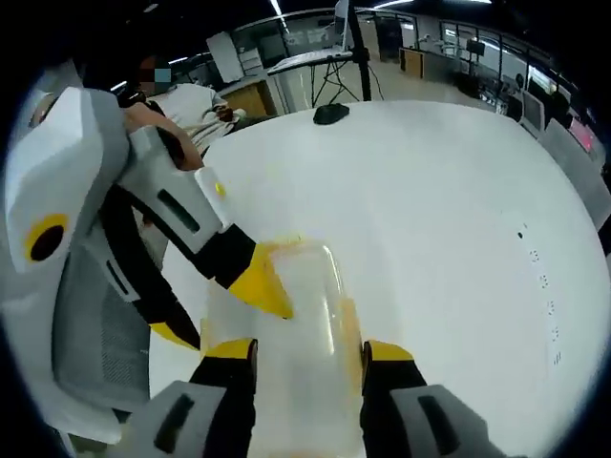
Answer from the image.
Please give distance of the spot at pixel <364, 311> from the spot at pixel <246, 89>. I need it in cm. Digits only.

181.8

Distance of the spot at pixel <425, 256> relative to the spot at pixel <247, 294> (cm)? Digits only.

19.6

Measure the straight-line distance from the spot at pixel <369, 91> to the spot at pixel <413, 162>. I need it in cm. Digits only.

59.5

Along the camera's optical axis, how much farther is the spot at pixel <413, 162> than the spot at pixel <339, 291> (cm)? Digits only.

7.9

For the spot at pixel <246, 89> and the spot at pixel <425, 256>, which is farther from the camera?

spot at pixel <246, 89>

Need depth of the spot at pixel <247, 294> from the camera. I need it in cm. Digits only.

10.4

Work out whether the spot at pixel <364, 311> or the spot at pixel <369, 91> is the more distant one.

spot at pixel <369, 91>

